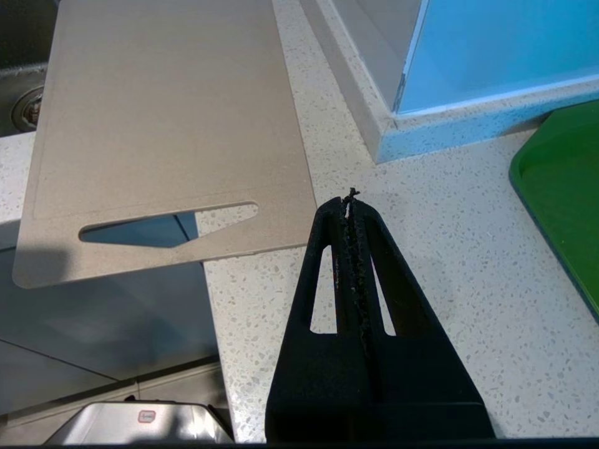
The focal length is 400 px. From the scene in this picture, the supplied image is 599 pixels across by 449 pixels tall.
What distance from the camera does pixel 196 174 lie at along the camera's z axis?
370mm

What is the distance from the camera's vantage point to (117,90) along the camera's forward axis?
0.419m

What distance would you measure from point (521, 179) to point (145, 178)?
1.136 ft

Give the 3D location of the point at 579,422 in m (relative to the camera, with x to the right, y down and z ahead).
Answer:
(0.191, 0.136, 0.270)

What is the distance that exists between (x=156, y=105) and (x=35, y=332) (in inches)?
16.25

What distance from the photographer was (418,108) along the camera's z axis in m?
0.348

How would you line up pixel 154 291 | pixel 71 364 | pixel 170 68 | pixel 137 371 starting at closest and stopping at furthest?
1. pixel 170 68
2. pixel 154 291
3. pixel 71 364
4. pixel 137 371

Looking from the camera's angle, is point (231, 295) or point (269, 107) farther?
point (269, 107)

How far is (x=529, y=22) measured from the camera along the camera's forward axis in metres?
0.296

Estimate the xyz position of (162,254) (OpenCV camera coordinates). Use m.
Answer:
(-0.112, 0.024, 0.332)

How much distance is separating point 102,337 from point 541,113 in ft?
2.317

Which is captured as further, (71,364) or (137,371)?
(137,371)

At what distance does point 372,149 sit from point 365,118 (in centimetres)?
2.9

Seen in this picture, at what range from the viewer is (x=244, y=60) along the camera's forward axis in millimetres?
443

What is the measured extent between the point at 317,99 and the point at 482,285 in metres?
0.240

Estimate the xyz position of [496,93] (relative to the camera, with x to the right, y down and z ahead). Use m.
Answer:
(0.176, -0.118, 0.357)

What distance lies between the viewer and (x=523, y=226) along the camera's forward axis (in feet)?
1.143

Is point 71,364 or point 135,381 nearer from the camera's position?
point 71,364

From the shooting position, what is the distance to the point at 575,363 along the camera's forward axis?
0.952 ft

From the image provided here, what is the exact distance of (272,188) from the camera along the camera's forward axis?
0.361 metres

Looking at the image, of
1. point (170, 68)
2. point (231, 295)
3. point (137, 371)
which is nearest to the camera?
point (231, 295)

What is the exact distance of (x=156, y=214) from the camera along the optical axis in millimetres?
350

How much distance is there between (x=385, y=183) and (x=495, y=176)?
10.5 centimetres
